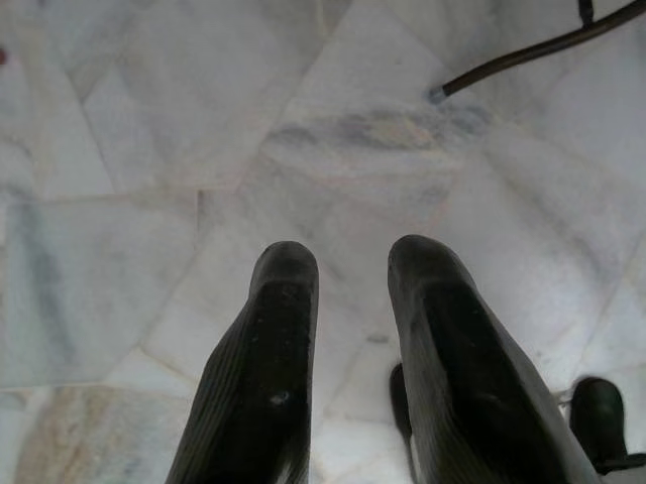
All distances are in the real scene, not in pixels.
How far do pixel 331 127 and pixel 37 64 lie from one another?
0.63m

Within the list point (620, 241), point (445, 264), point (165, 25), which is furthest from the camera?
point (165, 25)

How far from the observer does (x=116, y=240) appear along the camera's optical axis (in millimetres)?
701

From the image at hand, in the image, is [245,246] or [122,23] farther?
[122,23]

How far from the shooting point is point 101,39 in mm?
833

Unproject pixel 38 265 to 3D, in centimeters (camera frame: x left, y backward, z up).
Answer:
(49.2, -70.3, -3.9)

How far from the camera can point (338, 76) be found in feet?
2.38

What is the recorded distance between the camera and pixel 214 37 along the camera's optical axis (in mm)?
805

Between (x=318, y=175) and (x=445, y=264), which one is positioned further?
(x=318, y=175)

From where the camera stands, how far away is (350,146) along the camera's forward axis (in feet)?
2.28

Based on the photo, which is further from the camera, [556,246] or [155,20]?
[155,20]

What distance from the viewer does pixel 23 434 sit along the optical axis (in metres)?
0.66

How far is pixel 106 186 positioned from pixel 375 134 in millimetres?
488

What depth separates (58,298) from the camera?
686 millimetres

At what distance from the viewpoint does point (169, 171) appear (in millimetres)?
719

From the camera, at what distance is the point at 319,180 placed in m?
0.69

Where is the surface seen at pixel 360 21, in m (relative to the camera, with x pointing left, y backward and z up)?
(-0.068, -0.744, 0.406)

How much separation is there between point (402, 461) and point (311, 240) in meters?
0.37

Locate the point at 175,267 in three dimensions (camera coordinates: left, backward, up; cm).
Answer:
(24.9, -68.3, -4.2)

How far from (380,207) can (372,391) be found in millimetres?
292

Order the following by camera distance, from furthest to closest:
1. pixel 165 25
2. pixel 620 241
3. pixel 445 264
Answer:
1. pixel 165 25
2. pixel 620 241
3. pixel 445 264

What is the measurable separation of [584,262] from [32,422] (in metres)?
0.93

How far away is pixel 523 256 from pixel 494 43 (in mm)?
380
